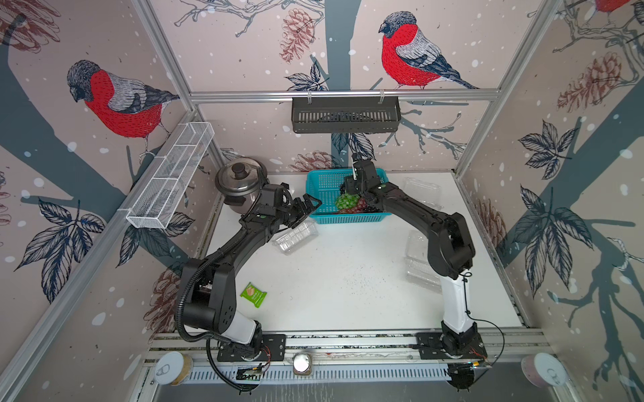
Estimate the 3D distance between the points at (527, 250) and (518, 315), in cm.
22.3
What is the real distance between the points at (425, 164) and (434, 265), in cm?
77.3
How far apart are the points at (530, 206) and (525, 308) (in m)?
0.372
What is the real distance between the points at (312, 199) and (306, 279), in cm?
30.4
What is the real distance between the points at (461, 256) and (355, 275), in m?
0.427
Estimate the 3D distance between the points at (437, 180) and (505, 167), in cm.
31.2
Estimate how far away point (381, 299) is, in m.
0.845
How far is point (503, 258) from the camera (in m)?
0.972
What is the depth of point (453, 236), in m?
0.602
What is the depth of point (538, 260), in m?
0.776
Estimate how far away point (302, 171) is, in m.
1.291
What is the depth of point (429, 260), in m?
0.596
